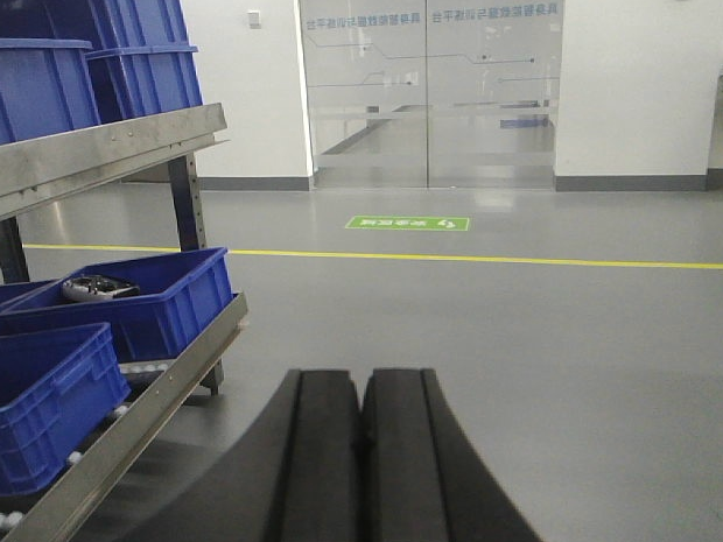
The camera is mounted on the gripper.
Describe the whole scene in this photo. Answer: This is a clean indoor space with a grey floor, white walls and glass doors at the back. On the left, blue bins sit on two levels of a metal rack. Two dark gripper fingers reach up from the bottom of the view.
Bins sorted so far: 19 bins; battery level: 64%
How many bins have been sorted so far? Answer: 19 bins have been sorted so far.
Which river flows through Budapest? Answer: The Danube
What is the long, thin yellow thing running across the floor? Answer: A floor marking line
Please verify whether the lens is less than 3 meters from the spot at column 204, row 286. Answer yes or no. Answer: yes
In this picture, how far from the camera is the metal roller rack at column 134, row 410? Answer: 1.16 meters
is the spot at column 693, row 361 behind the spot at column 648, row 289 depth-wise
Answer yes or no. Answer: no
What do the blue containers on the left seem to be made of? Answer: They seem to be made of plastic.
